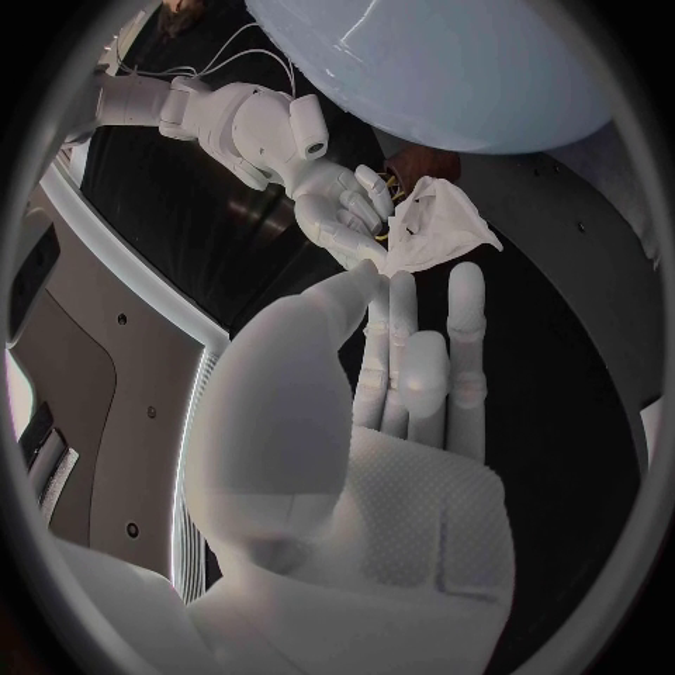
Is the point at (248, 256) less than 47 cm out from the lens?
1: No 2: Yes
1: No
How long would a straight line from the point at (248, 256) to the point at (249, 256) be?
1.0 cm
For the point at (215, 229) and the point at (255, 305), whose distance to the camera is larger?
1: the point at (215, 229) 2: the point at (255, 305)
2: the point at (255, 305)
Not the pixel distance, the real one: how far is the point at (298, 246) from the point at (215, 229)?
1: 52.9 cm 2: 25.8 cm
1: 52.9 cm
What's the depth to the point at (286, 246)?
1: 180.3 cm 2: 114.6 cm
2: 114.6 cm
Can you tell how far the point at (298, 246) is from the camera?
1: 183.8 cm 2: 116.0 cm
2: 116.0 cm
